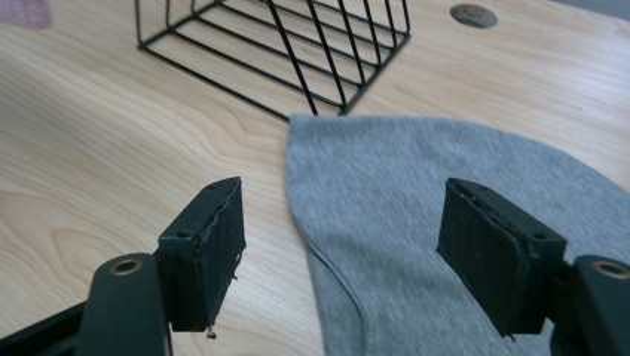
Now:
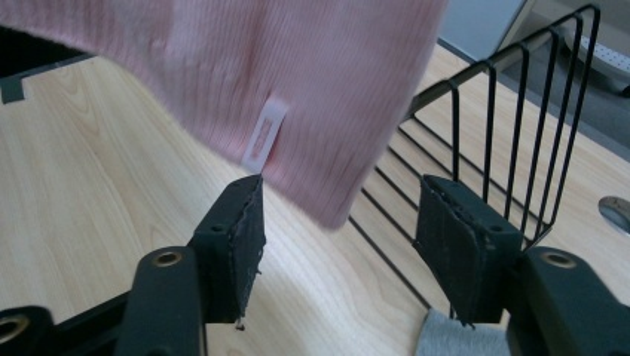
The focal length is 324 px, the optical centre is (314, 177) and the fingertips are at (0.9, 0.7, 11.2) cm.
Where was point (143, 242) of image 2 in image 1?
out of view
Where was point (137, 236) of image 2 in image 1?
out of view
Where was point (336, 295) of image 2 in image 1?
[190, 144]
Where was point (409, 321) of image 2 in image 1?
[278, 142]
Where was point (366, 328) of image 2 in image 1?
[230, 163]
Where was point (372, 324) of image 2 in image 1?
[236, 157]
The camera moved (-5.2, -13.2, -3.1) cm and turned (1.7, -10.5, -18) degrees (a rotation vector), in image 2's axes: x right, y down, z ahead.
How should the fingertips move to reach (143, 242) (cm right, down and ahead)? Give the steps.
In image 1: out of view, so can't triangulate
Estimated depth ≈ 27.9 cm
Right of the camera = (x - centre x) * depth / focal length = (143 - 314) * 27.9 / 324 = -14.7 cm
Down from the camera = (y - centre y) * depth / focal length = (242 - 177) * 27.9 / 324 = 5.6 cm
From the fingertips = (right, down, depth) - fingertips = (-14.7, 5.6, 27.9) - (0.9, 0.7, 11.2) = (-15.6, 4.9, 16.7) cm
Is that point where the fingertips would close? no
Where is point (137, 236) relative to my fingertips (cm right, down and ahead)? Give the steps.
In image 1: out of view, so can't triangulate
Estimated depth ≈ 28.2 cm
Right of the camera = (x - centre x) * depth / focal length = (137 - 314) * 28.2 / 324 = -15.4 cm
Down from the camera = (y - centre y) * depth / focal length = (236 - 177) * 28.2 / 324 = 5.1 cm
From the fingertips = (right, down, depth) - fingertips = (-15.4, 5.1, 28.2) - (0.9, 0.7, 11.2) = (-16.3, 4.4, 17.0) cm
Is that point where the fingertips would close? no
